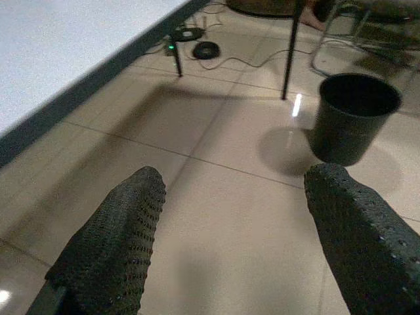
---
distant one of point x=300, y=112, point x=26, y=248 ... Point x=300, y=112
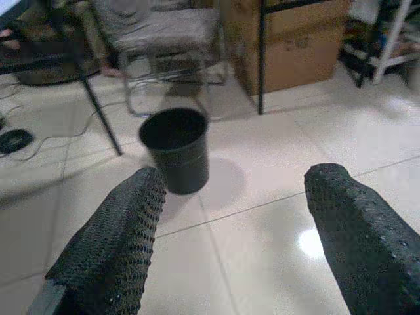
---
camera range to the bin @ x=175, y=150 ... 33 inches
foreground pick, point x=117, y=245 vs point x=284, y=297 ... Point x=117, y=245
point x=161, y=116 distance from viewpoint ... 39 inches
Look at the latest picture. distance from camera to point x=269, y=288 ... 30 inches
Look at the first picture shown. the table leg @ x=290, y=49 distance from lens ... 43 inches
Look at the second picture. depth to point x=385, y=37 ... 51 inches
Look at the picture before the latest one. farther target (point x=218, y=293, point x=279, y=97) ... Point x=279, y=97
